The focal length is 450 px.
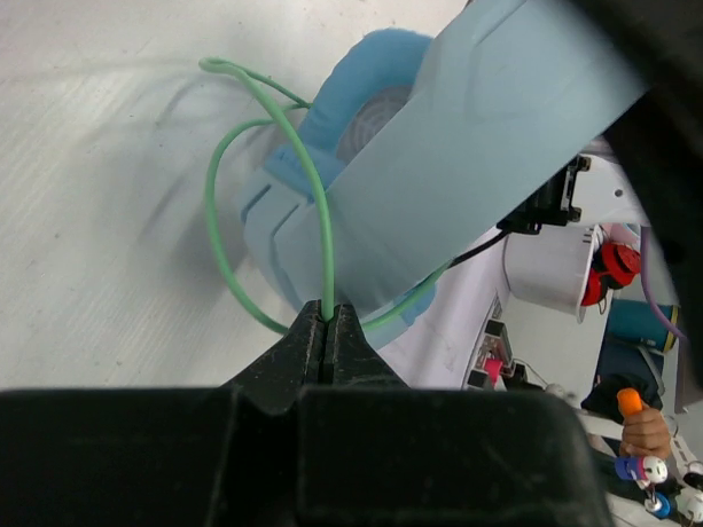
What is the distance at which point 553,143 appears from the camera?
107 millimetres

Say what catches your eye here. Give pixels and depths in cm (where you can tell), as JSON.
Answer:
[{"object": "thin green cable", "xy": [322, 218]}, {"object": "padded cup", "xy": [362, 99], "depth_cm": 24.6}]

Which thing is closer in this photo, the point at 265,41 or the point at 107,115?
the point at 107,115

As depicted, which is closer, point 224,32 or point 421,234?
point 421,234

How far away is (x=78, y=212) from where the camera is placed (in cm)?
19.6

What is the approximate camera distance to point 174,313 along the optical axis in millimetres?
249

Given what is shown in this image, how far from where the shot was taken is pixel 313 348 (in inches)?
4.04

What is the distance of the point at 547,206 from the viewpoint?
0.413 metres

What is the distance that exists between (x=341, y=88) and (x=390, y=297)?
0.150 m

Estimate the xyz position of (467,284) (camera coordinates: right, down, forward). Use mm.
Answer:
(187, 34, 730)

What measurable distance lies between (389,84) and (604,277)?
28.93 inches

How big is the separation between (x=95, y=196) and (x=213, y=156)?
0.229ft

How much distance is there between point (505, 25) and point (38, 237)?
0.622ft

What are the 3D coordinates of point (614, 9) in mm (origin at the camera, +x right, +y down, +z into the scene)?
(59, -57, 100)

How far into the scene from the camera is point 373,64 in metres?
0.237

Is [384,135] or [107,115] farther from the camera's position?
[107,115]

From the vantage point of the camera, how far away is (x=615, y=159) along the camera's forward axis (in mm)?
123

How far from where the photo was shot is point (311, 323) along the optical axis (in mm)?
121
